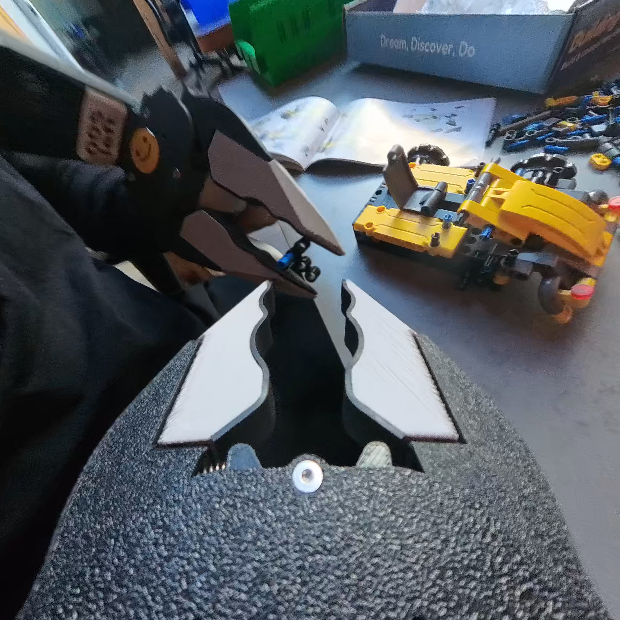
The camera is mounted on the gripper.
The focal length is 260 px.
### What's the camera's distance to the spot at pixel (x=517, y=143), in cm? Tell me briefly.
About 23.2 cm.

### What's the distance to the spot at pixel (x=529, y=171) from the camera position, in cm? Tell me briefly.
About 17.6 cm.

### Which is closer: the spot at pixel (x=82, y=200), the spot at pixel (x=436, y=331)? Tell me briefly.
The spot at pixel (x=436, y=331), it seems.

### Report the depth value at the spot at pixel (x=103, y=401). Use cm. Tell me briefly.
Somewhere near 18.8 cm.

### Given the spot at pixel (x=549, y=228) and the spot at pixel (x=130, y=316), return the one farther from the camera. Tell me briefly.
The spot at pixel (x=130, y=316) is farther.

